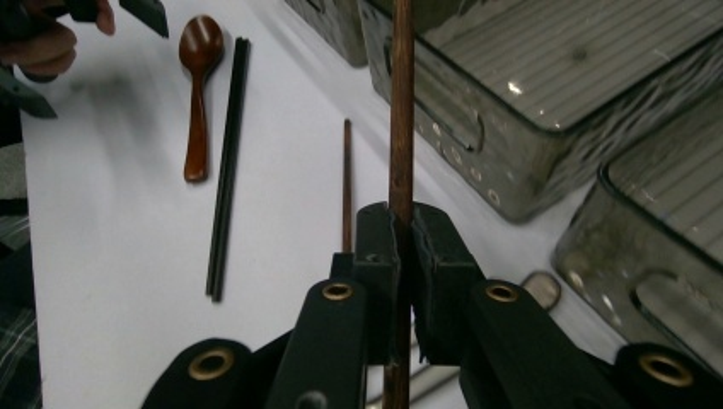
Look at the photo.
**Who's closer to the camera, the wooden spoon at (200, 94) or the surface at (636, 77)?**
the surface at (636, 77)

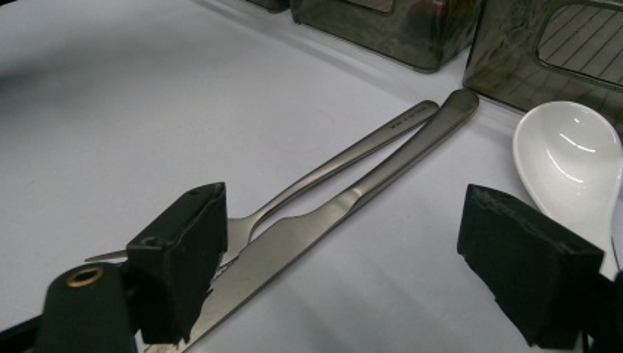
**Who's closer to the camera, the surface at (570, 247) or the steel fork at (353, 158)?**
the surface at (570, 247)

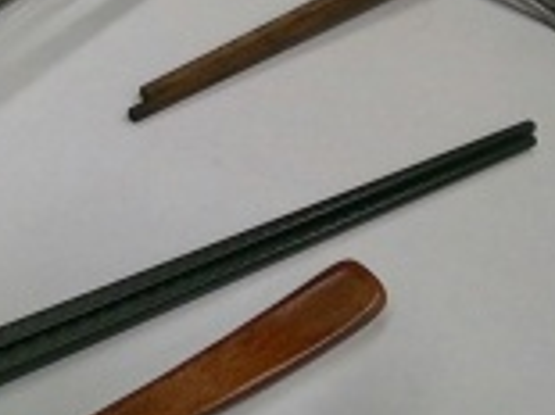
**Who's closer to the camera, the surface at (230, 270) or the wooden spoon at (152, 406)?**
the wooden spoon at (152, 406)

